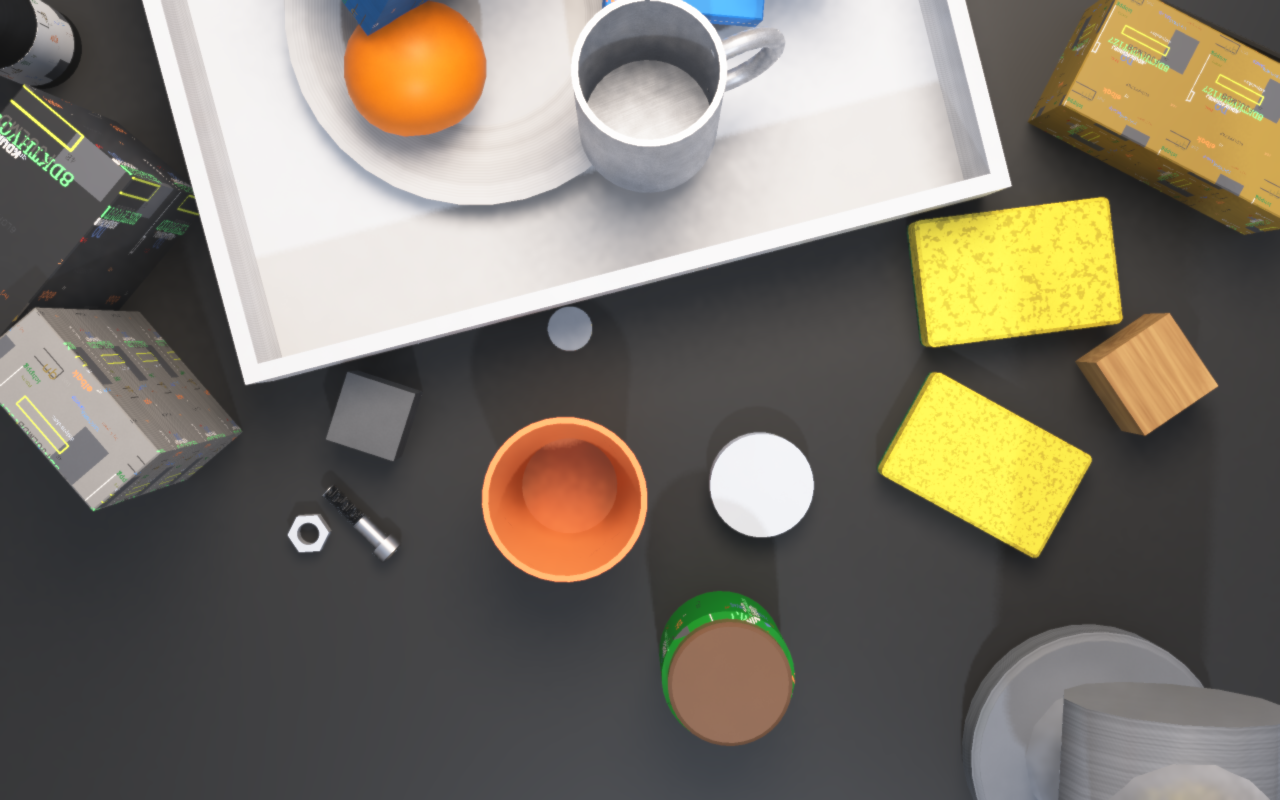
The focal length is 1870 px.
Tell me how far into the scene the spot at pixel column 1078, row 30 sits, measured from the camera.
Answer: roughly 100.2 centimetres
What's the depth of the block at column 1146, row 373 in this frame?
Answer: roughly 97.6 centimetres
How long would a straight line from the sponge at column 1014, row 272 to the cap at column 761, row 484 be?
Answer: roughly 17.5 centimetres
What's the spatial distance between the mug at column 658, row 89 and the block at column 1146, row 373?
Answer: roughly 29.6 centimetres
